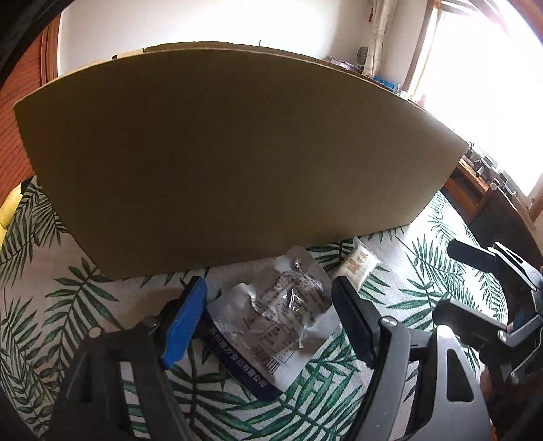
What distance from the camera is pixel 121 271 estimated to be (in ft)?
0.331

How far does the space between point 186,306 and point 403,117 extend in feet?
0.431

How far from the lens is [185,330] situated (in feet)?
0.252

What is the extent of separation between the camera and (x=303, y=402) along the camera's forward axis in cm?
8.5

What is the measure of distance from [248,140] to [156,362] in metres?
0.080

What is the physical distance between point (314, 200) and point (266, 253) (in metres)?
0.051

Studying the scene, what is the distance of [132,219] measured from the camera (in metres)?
0.074

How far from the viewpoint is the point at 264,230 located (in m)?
0.113

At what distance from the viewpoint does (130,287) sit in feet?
0.354

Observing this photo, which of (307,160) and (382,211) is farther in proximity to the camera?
(382,211)

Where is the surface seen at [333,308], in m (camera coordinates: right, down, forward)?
(0.036, 0.048, 0.111)

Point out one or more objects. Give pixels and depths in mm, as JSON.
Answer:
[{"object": "open cardboard box", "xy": [221, 163], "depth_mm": 69}, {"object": "silver snack pouch", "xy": [272, 312], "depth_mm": 103}, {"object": "palm-leaf cloth", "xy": [424, 282], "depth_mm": 157}, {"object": "small white snack packet", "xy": [360, 265], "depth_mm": 138}]

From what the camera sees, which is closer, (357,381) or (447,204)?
(357,381)

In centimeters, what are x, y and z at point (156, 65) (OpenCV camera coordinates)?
(-2.8, -4.0, 3.5)

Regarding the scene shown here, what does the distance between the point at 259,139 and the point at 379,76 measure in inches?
83.26

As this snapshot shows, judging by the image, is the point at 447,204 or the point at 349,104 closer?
the point at 349,104

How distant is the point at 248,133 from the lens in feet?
0.203

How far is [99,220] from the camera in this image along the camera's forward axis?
6.7cm
